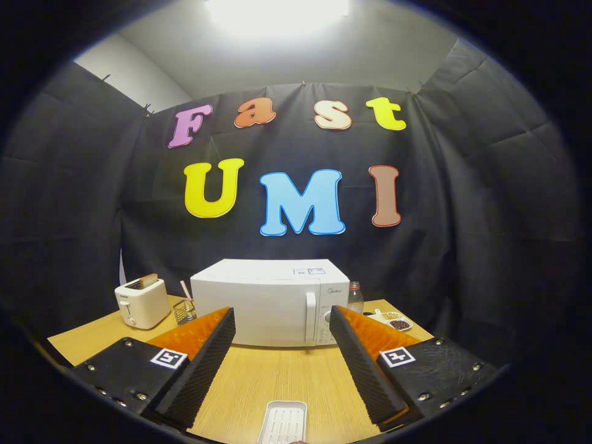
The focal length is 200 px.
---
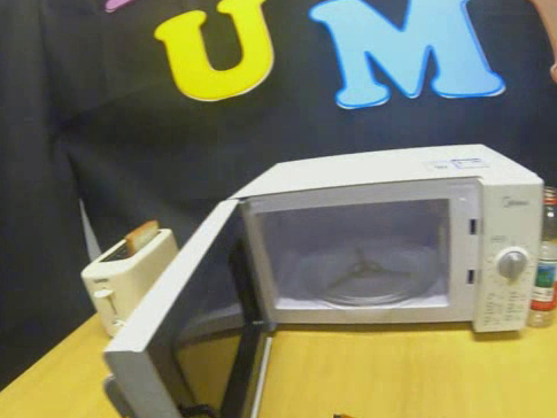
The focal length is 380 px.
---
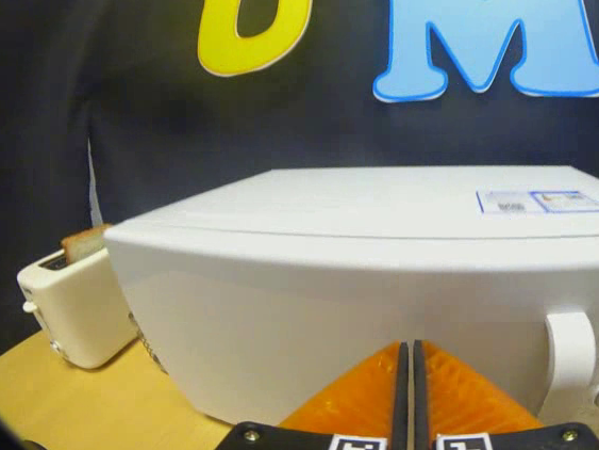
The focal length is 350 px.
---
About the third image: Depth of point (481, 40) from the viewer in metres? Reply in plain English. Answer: The depth is 0.372 m.
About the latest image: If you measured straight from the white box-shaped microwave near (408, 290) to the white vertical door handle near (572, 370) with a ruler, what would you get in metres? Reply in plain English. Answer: Looks like 0.081 m.
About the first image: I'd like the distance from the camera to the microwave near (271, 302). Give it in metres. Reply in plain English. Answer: Somewhere near 0.431 m.
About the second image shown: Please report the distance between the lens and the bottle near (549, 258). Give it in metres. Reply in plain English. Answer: The camera is 0.402 m from the bottle near (549, 258).
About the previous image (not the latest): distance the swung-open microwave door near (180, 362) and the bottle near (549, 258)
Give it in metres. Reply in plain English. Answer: My estimate is 0.466 m.
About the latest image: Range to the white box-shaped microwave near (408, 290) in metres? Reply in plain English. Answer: Around 0.135 m.
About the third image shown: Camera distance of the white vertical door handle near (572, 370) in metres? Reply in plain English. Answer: That's 0.096 m.
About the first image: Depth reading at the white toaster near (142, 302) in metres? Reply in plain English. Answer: 0.444 m from the camera.
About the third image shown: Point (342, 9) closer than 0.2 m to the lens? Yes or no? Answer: no
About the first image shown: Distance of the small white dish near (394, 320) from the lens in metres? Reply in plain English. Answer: Around 0.529 m.
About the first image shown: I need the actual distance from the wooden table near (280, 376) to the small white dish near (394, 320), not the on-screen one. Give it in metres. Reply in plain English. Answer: I'd say 0.416 m.
